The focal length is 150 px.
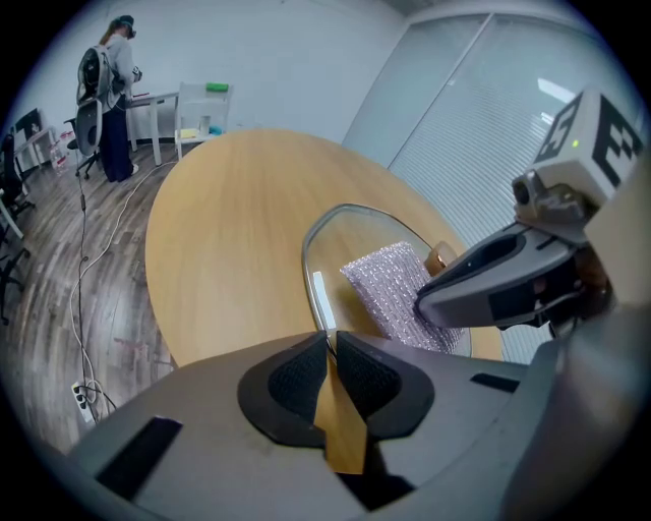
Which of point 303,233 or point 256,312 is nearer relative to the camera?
point 256,312

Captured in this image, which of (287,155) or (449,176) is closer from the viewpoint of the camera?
(287,155)

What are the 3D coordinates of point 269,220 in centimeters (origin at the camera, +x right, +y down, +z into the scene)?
(-6.7, -4.4, 16.4)

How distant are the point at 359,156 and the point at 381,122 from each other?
94.6 centimetres

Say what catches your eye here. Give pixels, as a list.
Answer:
- white table (155,99)
- person (113,93)

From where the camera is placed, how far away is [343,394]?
9.3 centimetres

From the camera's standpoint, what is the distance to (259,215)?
0.163 m

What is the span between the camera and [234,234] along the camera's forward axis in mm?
134

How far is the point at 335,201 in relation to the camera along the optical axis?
24.9 cm

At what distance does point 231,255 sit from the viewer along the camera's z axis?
0.121m

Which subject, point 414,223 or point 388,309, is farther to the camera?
point 414,223

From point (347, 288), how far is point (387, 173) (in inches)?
27.66

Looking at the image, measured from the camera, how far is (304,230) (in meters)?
0.178

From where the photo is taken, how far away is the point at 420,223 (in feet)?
1.295

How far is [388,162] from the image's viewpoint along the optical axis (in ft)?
3.471

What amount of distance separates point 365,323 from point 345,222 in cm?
14.5

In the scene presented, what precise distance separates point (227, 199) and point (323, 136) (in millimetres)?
2159

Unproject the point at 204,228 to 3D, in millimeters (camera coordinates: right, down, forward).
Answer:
(-119, -29, 123)
